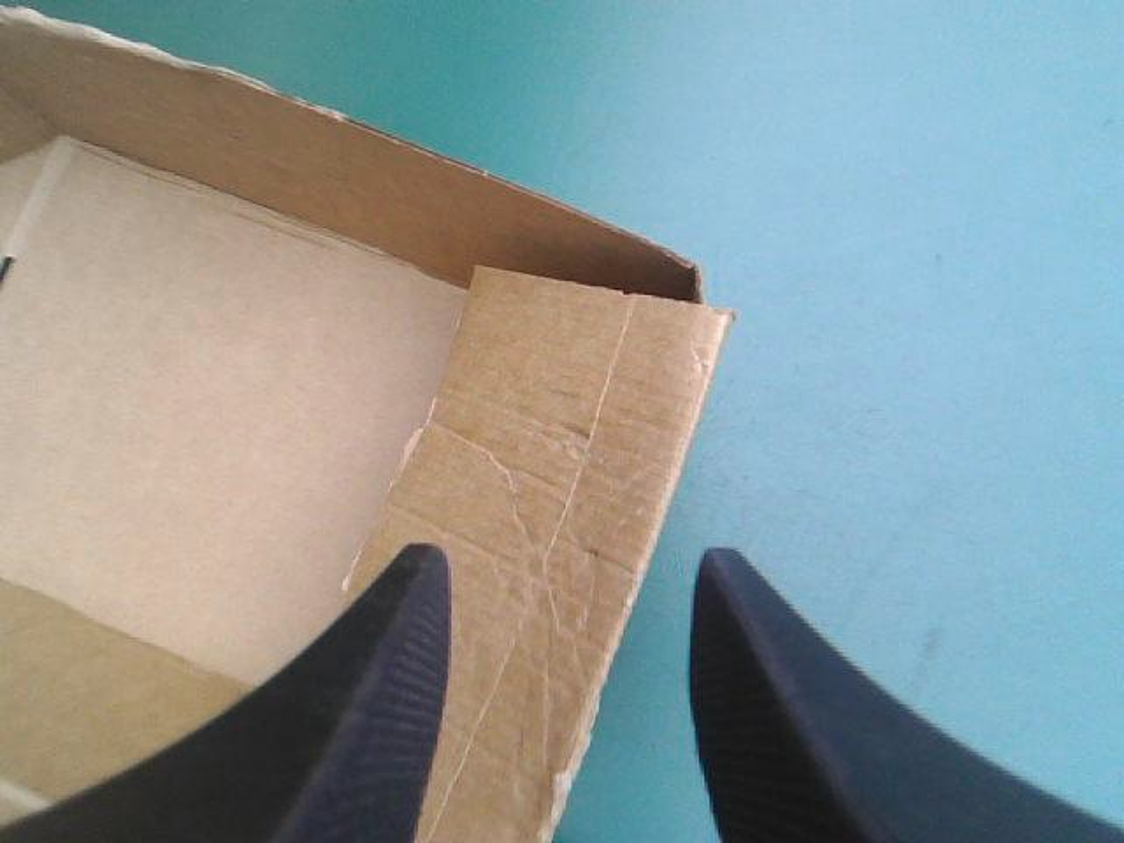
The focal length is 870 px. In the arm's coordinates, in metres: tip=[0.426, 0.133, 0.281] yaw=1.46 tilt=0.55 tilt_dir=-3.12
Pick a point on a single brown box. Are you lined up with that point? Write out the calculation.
Single brown box: at (229, 422)
Spot straight below the gripper: (591, 579)
Error right in the picture ≈ -0.146 m
Error up in the picture ≈ 0.052 m
Picture right, in the arm's axes = (cos(yaw), sin(yaw)) = (cos(1.46), sin(1.46)) = (0.111, 0.994)
Picture up, in the arm's axes = (-sin(yaw), cos(yaw)) = (-0.994, 0.111)
Move = error right * picture right + error up * picture up = -0.146 * (0.111, 0.994) + 0.052 * (-0.994, 0.111) = (-0.068, -0.139) m
New position = tip + move = (0.426, 0.133) + (-0.068, -0.139) = (0.358, -0.006) m
Distance to move = sqrt((-0.068)^2 + (-0.139)^2) = 0.155 m
Lined up (within 0.02 m)? 0.155 >= 0.02, so no
